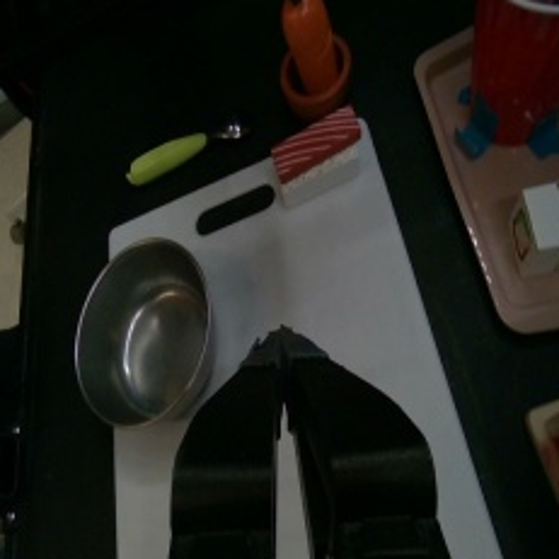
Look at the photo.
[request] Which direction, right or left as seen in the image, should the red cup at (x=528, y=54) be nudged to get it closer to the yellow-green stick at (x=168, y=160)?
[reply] Left.
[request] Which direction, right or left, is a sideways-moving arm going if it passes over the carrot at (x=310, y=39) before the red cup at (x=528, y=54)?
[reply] Right.
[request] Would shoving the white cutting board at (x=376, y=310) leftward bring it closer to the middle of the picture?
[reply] Yes.
